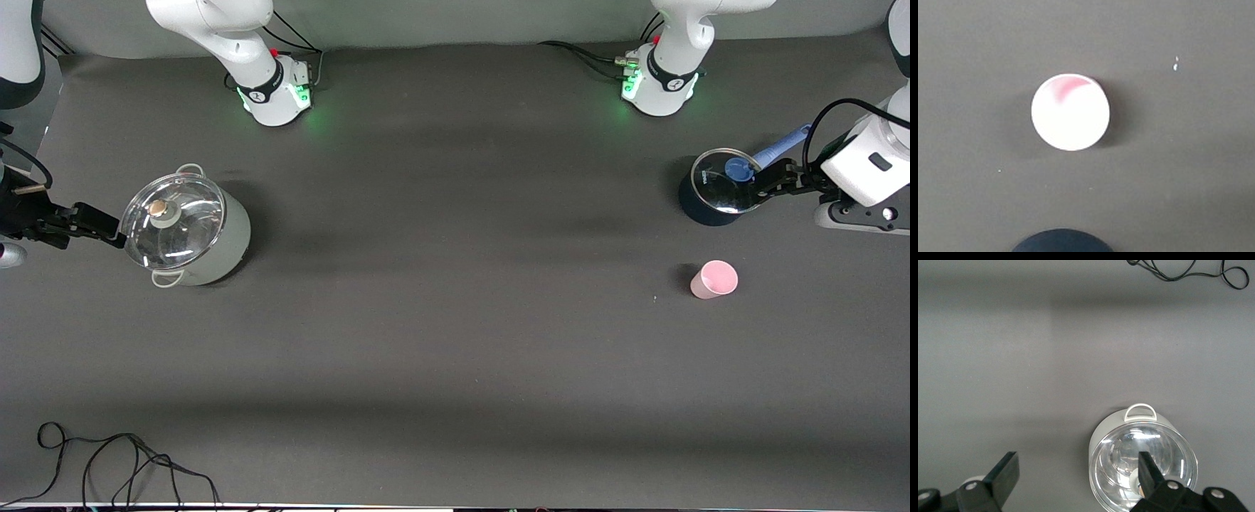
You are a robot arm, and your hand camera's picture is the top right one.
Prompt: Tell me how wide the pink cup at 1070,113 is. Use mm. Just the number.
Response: 76

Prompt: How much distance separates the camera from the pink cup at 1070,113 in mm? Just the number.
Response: 478

